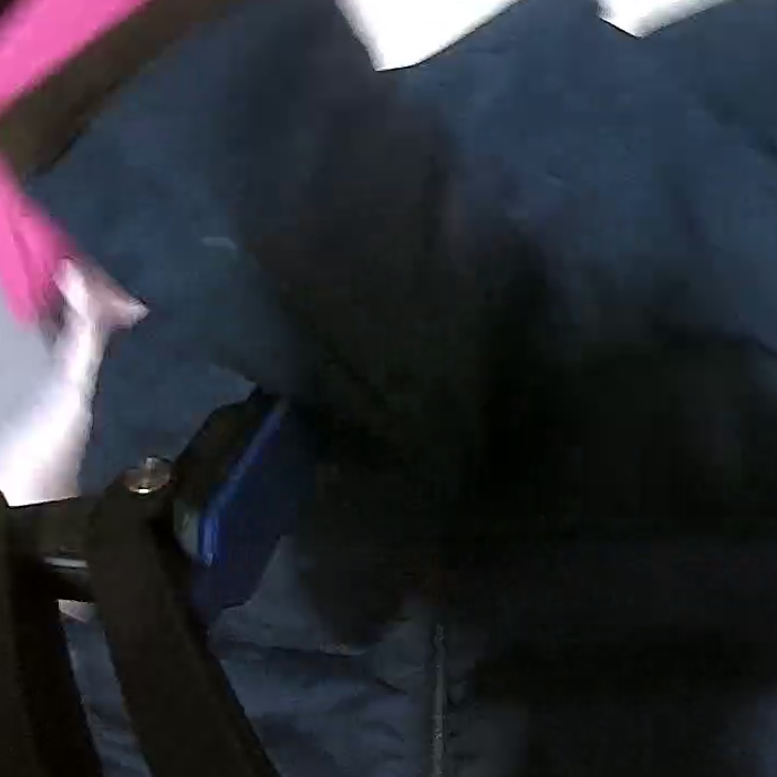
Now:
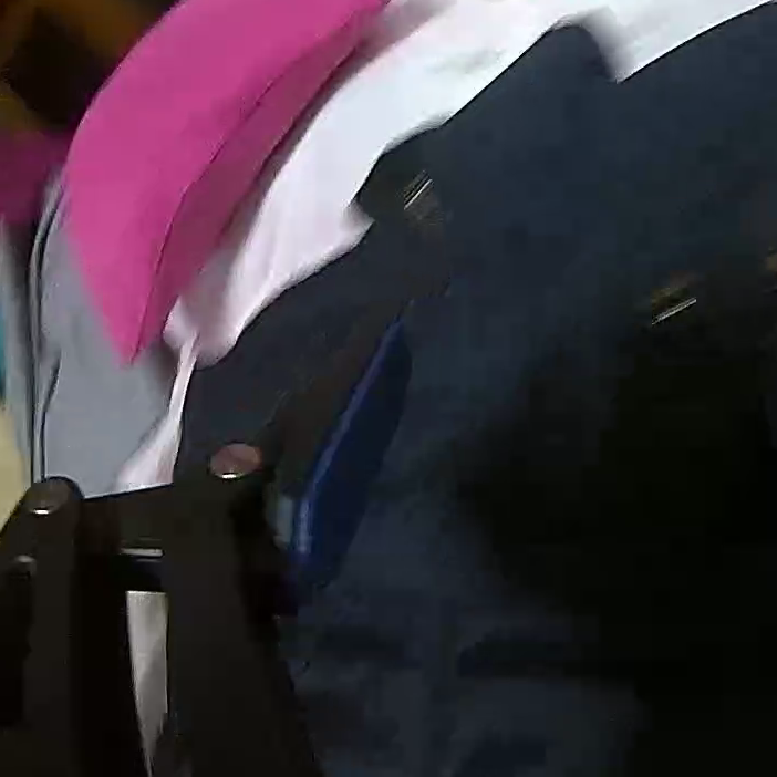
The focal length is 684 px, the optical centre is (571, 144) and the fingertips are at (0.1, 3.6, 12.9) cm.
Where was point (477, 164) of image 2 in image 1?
[459, 109]
